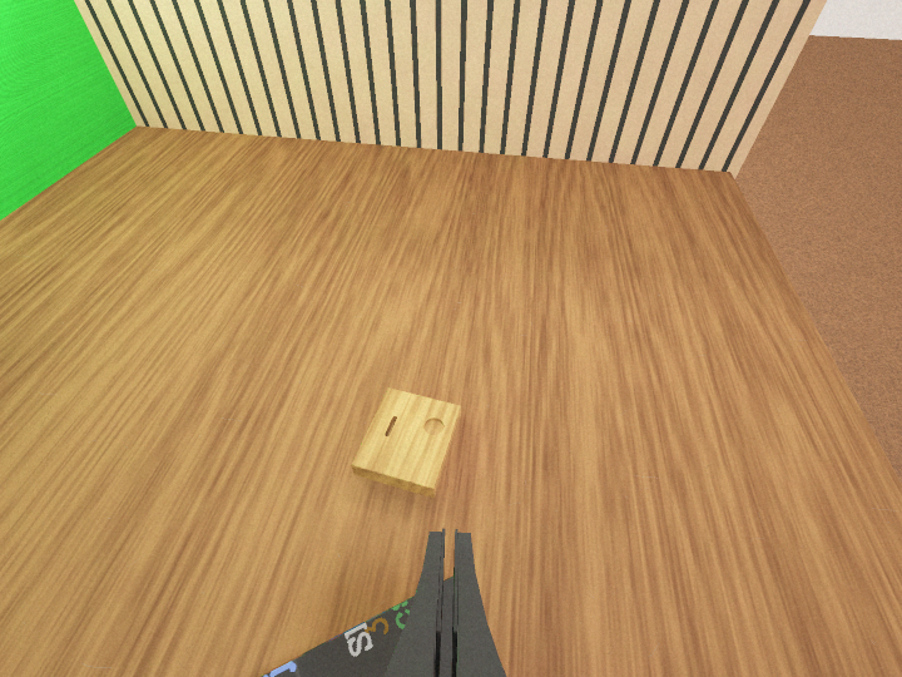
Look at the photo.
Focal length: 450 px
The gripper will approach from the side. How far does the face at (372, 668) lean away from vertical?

73 degrees

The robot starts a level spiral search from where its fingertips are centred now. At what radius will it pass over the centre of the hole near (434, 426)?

7 inches

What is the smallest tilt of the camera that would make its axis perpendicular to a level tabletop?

42 degrees

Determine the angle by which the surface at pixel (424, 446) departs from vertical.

90 degrees

